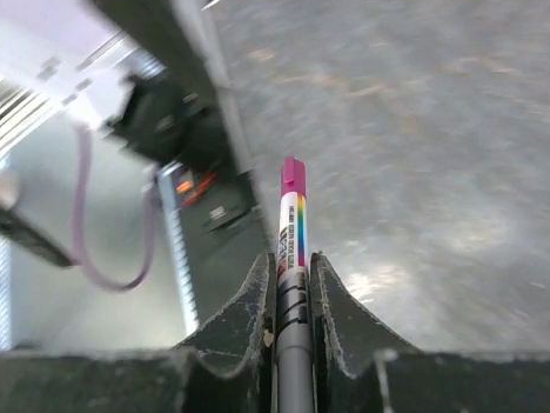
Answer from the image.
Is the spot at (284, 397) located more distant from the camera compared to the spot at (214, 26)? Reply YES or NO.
NO
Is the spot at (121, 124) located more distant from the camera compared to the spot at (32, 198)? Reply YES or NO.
NO
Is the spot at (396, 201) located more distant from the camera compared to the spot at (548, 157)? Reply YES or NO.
YES
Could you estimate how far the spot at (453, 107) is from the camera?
428mm
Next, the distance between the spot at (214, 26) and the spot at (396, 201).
380mm
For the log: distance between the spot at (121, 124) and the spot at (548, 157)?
383mm
